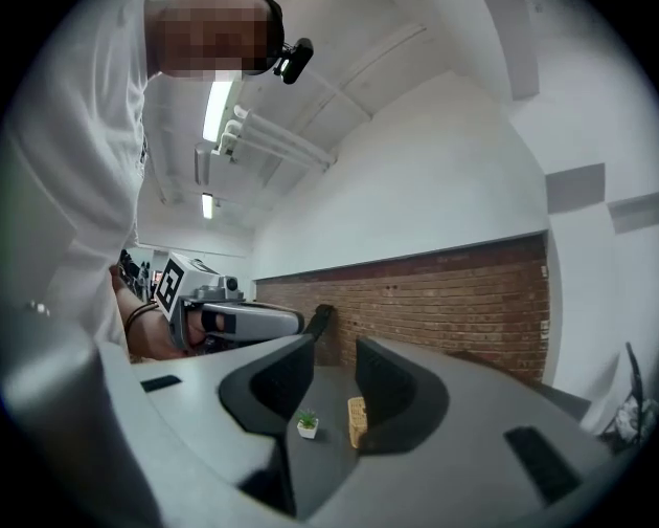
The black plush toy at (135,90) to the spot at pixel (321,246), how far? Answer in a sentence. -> This image doesn't seem to have a black plush toy in it.
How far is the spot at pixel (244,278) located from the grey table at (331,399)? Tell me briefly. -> Somewhere around 15.7 feet.
